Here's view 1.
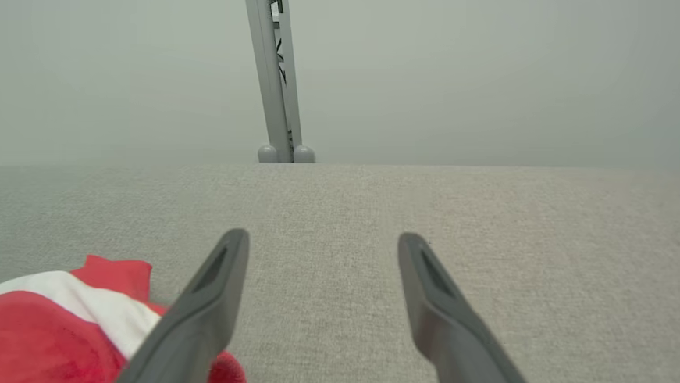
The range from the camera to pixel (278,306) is twenty-three centimetres.
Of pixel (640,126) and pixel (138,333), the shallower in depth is pixel (138,333).
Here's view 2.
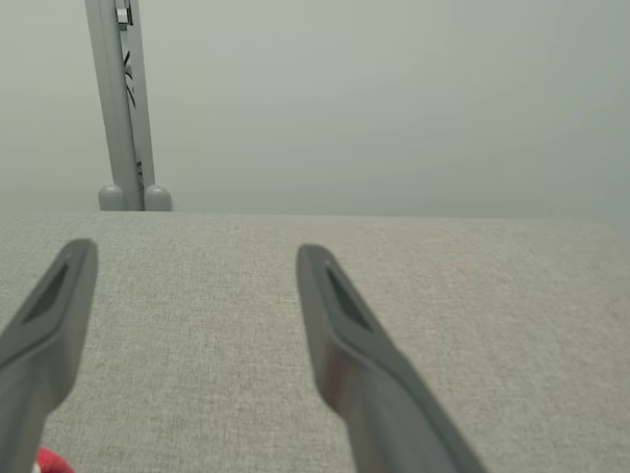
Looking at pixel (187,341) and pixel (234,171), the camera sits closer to pixel (187,341).
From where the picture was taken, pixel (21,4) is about fifty-six centimetres away.
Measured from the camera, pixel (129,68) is sixty-one centimetres away.
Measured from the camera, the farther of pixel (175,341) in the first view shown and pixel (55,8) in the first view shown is pixel (55,8) in the first view shown.
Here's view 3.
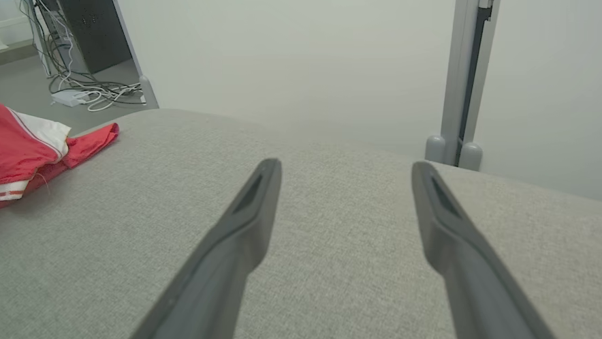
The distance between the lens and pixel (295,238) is twenty-eight centimetres.
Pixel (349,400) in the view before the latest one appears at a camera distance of eight centimetres.
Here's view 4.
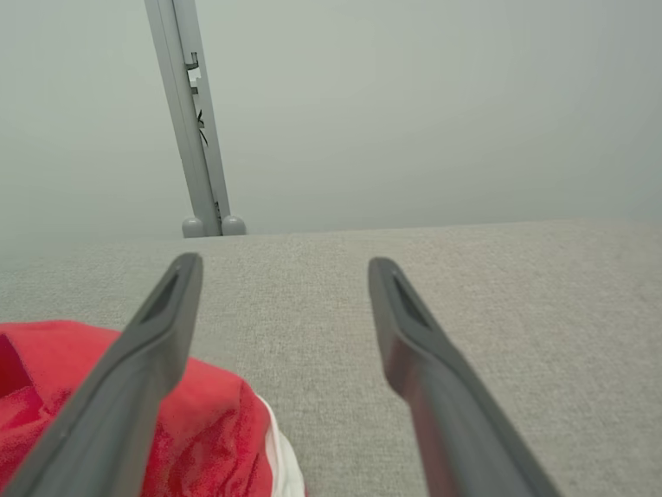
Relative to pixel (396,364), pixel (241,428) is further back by seven centimetres.
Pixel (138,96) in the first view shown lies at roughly seventy centimetres from the camera.
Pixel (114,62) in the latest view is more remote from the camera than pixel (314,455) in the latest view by thirty-seven centimetres.
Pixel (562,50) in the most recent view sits fifty-six centimetres from the camera.
